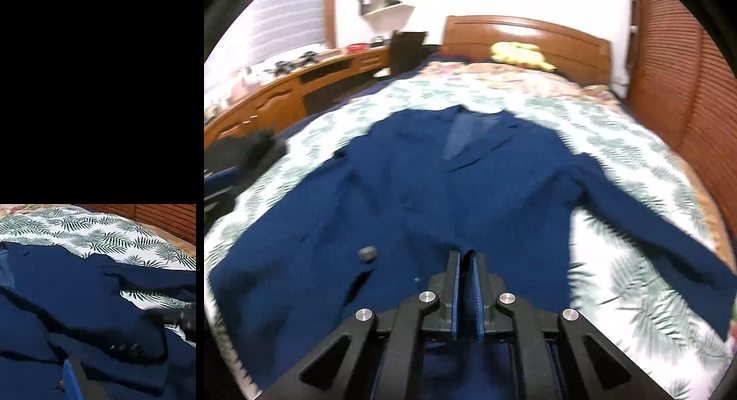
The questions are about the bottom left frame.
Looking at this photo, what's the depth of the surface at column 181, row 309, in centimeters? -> ~27.3 cm
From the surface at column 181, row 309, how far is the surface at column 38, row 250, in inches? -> ~17.2 in
